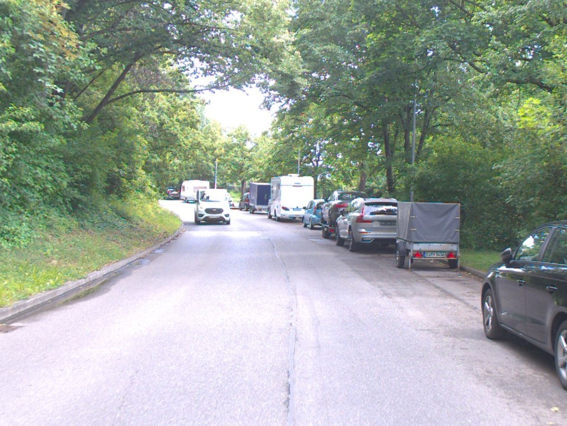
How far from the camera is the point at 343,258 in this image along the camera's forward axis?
20.2 m

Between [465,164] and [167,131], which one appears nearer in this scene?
[465,164]

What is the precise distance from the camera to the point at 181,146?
40038mm

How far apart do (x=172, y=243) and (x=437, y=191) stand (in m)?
9.31

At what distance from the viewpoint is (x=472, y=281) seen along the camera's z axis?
14.9 metres

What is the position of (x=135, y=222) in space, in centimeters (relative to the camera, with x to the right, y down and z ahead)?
(-556, 33, 2837)

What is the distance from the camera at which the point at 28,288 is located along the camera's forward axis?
11703 mm

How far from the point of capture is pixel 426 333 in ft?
29.1

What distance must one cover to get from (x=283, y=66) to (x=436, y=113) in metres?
9.80

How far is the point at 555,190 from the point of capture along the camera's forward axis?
14.0 metres

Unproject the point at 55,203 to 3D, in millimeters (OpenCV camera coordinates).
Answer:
(-6102, -246, 20398)

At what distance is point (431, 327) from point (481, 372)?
2443 millimetres

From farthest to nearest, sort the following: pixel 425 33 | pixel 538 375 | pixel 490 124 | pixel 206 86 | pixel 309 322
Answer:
pixel 206 86
pixel 490 124
pixel 425 33
pixel 309 322
pixel 538 375

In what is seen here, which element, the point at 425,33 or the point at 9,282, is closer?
the point at 9,282

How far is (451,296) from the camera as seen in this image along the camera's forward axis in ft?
40.8

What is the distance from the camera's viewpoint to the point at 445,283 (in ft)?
47.2

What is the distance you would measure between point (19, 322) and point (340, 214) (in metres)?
19.5

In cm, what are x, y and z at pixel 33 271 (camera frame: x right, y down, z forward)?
(-428, 96, 1305)

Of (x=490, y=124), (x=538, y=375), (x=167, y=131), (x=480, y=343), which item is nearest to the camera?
(x=538, y=375)

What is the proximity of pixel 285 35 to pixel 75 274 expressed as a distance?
9.56 meters

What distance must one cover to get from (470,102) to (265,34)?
1424 cm

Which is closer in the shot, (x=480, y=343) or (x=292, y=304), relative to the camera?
(x=480, y=343)

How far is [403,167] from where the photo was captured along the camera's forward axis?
2781 cm
